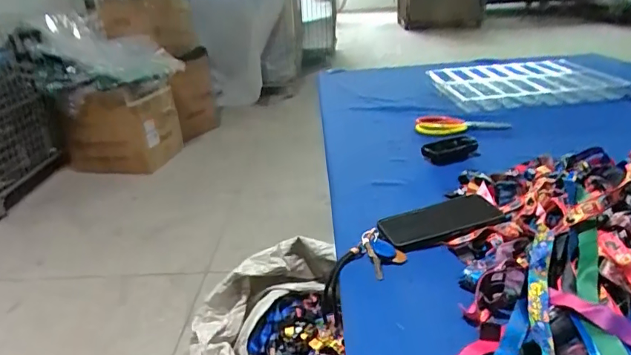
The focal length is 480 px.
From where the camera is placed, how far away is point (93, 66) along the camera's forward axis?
8.285 feet

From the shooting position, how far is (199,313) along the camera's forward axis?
46.10 inches

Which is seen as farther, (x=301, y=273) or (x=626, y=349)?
(x=301, y=273)

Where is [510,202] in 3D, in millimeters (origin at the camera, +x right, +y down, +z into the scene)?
(287, 37, 706)

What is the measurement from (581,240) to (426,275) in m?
0.180

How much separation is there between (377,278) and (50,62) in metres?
2.596

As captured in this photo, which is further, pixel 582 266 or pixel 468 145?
pixel 468 145

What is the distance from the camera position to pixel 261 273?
1.178 metres

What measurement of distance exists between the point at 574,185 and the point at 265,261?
0.725 metres

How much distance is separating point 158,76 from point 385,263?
2.320 meters

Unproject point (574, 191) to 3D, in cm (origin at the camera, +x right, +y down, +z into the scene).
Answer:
(34.9, 1.8, 64.5)

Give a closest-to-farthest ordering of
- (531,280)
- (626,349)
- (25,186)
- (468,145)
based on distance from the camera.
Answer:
(626,349) < (531,280) < (468,145) < (25,186)

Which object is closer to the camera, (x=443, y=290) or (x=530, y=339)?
(x=530, y=339)

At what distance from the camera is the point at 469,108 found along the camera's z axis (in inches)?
47.09

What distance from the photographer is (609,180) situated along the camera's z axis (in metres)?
0.617

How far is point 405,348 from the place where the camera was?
47.8cm

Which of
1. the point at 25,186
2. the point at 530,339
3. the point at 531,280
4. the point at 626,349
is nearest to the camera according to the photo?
the point at 626,349

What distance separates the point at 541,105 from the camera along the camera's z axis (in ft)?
3.942

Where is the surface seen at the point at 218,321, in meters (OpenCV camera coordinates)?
(-0.236, 0.349, 1.165)

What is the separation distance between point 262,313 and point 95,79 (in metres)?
1.970

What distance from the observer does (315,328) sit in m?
1.069

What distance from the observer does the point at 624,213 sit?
0.553 meters

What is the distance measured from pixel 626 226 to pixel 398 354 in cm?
30.3
